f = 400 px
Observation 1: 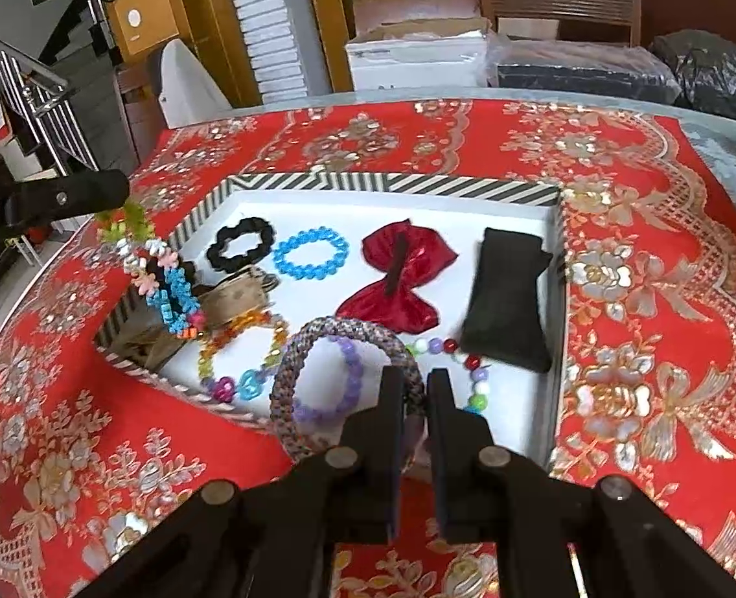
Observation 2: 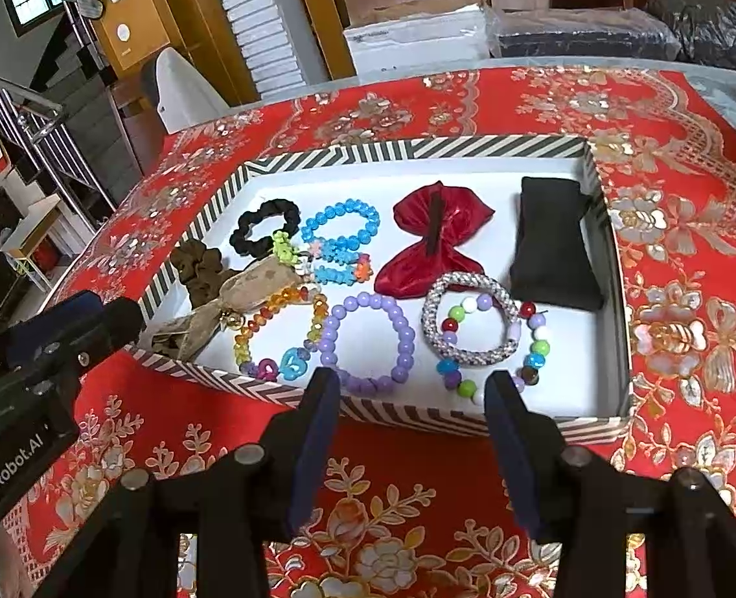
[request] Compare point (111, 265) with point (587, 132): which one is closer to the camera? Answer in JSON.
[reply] {"answer": "point (587, 132)"}
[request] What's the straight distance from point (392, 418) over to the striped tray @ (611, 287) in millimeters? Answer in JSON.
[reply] {"answer_mm": 133}
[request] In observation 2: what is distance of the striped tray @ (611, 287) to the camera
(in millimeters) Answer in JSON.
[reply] {"answer_mm": 183}
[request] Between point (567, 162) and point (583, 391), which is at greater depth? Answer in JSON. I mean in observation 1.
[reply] {"answer": "point (567, 162)"}
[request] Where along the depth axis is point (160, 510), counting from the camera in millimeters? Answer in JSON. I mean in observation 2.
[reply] {"answer_mm": 69}
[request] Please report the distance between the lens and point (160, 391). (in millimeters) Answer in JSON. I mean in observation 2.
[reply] {"answer_mm": 267}
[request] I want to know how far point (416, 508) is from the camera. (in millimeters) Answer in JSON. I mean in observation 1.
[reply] {"answer_mm": 183}
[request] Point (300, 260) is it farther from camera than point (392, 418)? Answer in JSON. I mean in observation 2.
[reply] {"answer": true}
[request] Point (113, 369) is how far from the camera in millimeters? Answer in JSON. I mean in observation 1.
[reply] {"answer_mm": 291}
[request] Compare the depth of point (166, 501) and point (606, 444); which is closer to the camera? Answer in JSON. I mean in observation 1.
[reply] {"answer": "point (606, 444)"}
